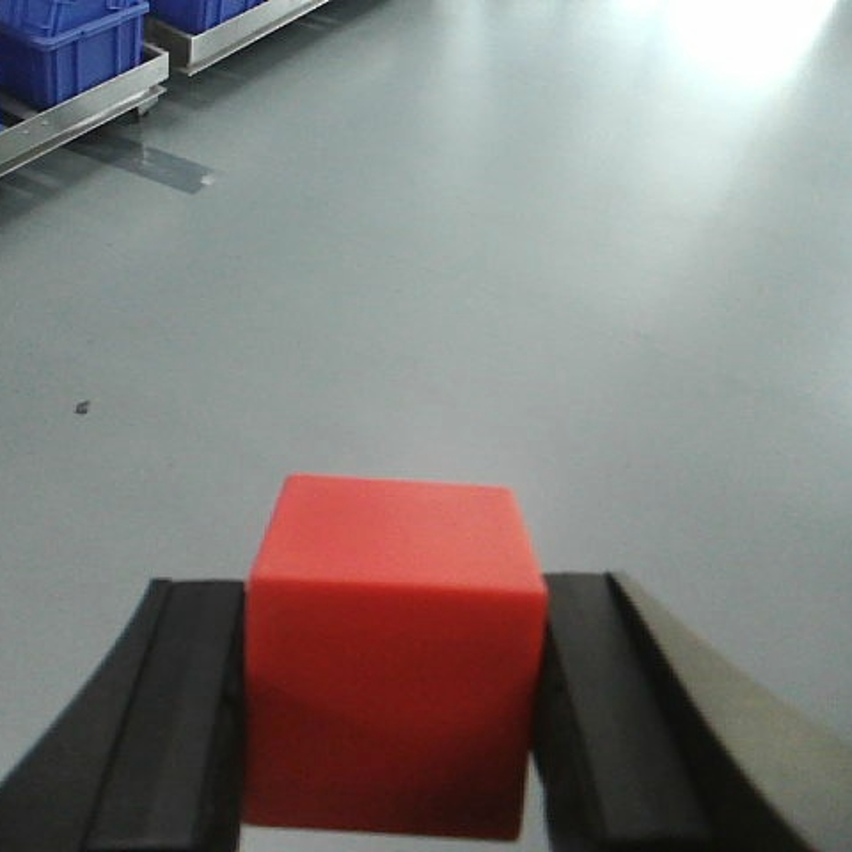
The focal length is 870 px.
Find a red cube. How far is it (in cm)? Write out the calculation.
Location: (398, 593)
Endpoints: (248, 648), (538, 665)
Span in pixels = sqrt((538 - 248)^2 + (665 - 648)^2) = 290 px
Real span: about 3.5 cm
Depth = focal length * real span / span in pixels = 870 * 3.5 / 290 = 10.5 cm
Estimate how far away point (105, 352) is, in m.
1.672
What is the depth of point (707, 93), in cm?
273.5
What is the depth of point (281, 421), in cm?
155.4
